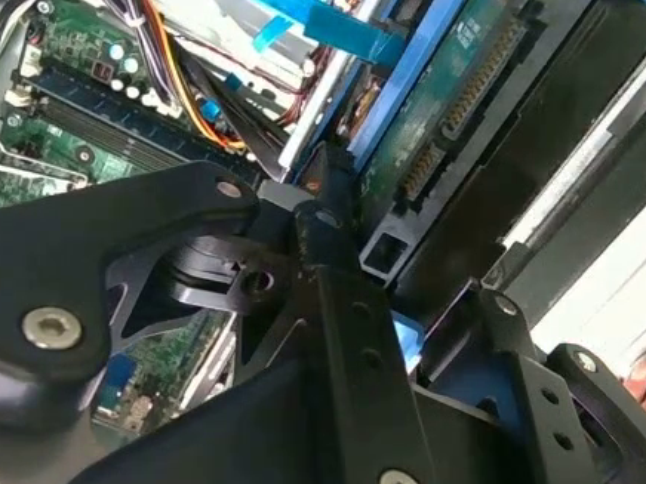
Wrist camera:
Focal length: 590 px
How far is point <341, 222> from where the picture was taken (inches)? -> 4.8
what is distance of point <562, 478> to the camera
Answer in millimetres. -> 75
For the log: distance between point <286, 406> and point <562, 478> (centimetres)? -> 3.7
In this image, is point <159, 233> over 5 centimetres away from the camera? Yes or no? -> Yes
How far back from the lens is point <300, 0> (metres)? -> 0.174
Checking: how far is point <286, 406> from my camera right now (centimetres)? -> 7.6
